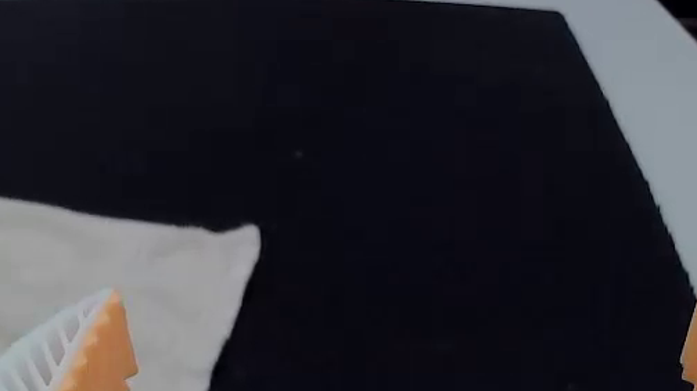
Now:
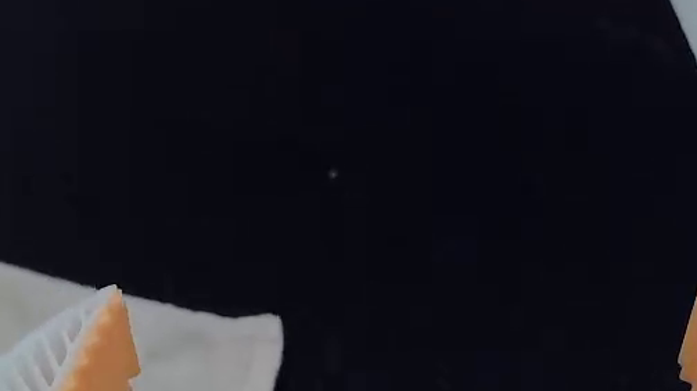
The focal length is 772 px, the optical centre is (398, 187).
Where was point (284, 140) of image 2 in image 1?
[263, 133]
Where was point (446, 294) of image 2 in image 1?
[387, 220]
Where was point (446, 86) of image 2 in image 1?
[391, 103]
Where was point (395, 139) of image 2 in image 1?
[349, 133]
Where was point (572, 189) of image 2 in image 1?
[490, 162]
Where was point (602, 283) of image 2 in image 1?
[512, 216]
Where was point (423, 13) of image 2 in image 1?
[374, 59]
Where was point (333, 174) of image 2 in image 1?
[301, 152]
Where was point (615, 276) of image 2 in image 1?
[524, 213]
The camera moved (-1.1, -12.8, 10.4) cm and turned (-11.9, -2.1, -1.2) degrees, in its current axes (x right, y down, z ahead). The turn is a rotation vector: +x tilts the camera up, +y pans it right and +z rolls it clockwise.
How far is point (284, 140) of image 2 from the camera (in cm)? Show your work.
In image 1: (263, 133)
Lens distortion: small
With the camera's turn undone = (263, 133) rotated by (11.9, 2.1, 1.2) degrees = (291, -35)
Disparity in y = -35 - 140 = -175 px
Pixels from centre = -35 - 187 = -222 px
Depth = (focal length * move down - pixels from centre * move ahead) / disparity = (772 * (-12.8) - (-222) * 10.4) / (-175) = (-9881.6 - (-2308.8)) / (-175) = -7572.8 / (-175) = 43.3 cm
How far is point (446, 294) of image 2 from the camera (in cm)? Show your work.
In image 1: (387, 220)
Lens distortion: small
With the camera's turn undone = (387, 220) rotated by (11.9, 2.1, 1.2) degrees = (416, 59)
Disparity in y = 59 - 294 = -235 px
Pixels from centre = 59 - 187 = -128 px
Depth = (focal length * move down - pixels from centre * move ahead) / disparity = (772 * (-12.8) - (-128) * 10.4) / (-235) = (-9881.6 - (-1331.2)) / (-235) = -8550.4 / (-235) = 36.4 cm
